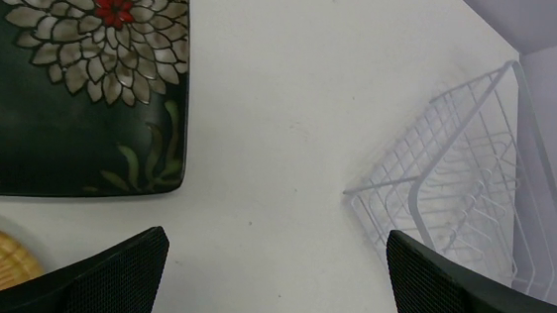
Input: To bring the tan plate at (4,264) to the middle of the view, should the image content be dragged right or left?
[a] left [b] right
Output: b
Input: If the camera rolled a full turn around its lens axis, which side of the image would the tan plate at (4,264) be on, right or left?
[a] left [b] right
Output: a
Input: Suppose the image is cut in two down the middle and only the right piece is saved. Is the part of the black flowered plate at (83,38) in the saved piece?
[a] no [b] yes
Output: a
